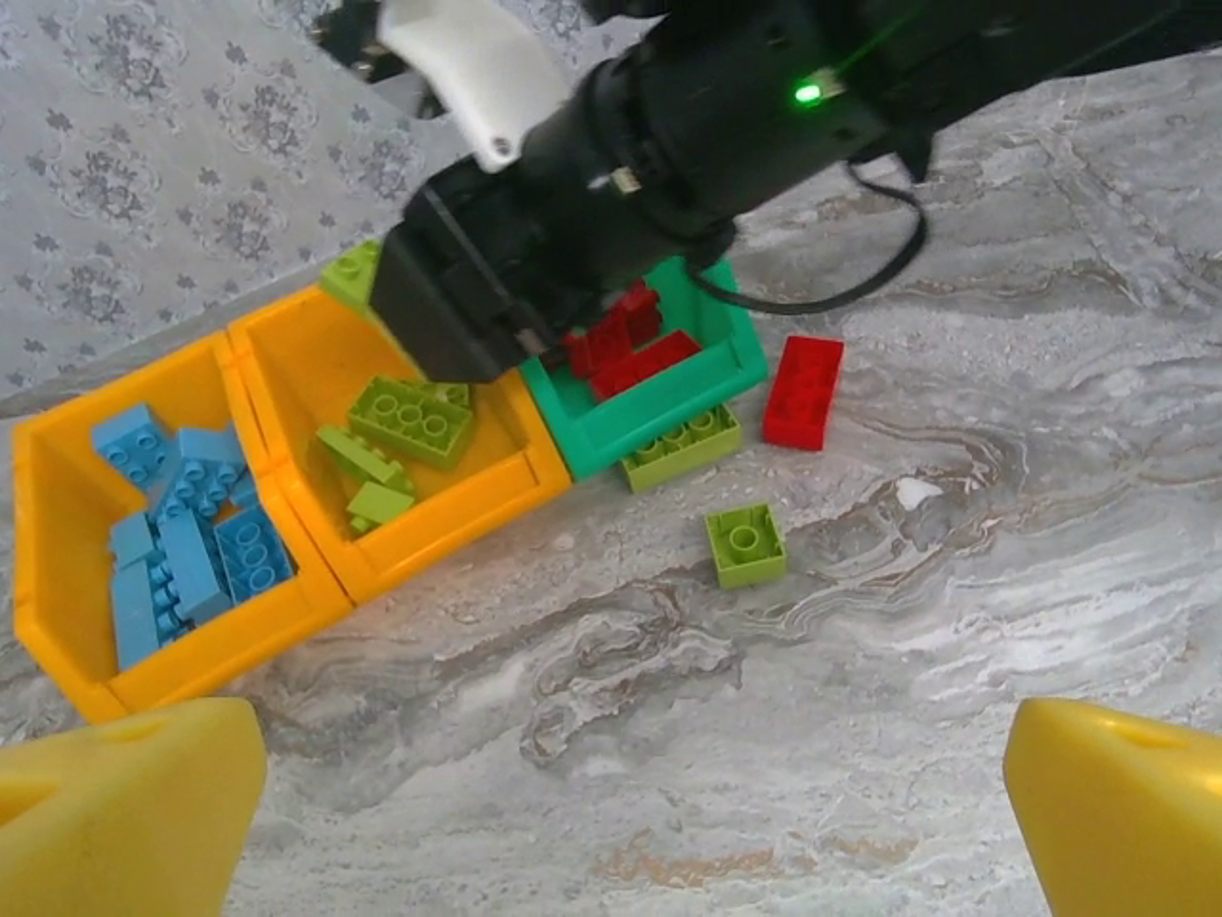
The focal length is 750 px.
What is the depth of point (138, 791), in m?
0.072
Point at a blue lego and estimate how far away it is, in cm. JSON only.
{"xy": [134, 440], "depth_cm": 40.1}
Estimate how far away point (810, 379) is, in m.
0.403
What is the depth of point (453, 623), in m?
0.373
